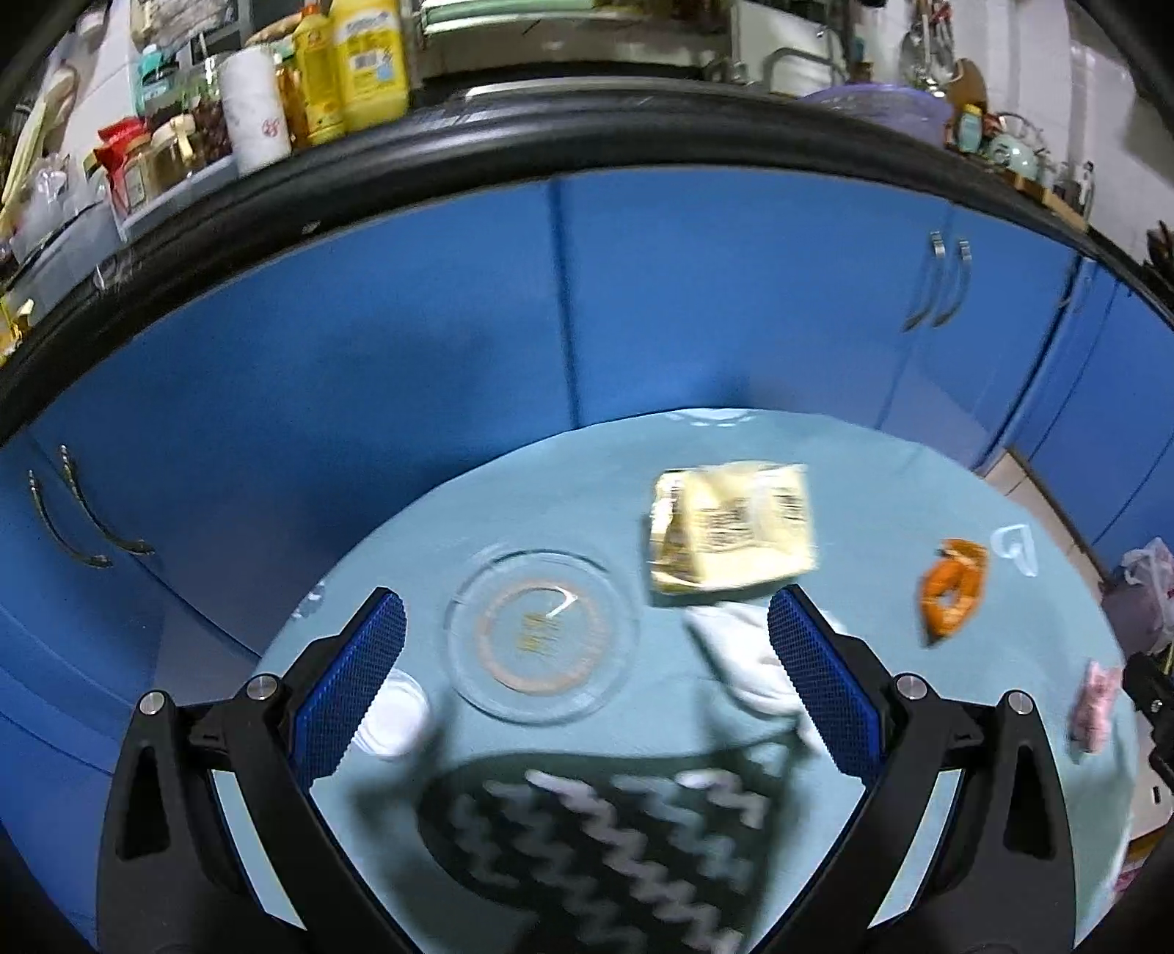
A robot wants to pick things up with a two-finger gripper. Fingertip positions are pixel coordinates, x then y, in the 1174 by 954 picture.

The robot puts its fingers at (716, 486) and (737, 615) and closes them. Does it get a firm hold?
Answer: No

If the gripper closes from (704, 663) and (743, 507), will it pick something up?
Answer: No

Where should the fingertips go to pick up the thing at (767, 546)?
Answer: [[631, 561], [817, 573]]

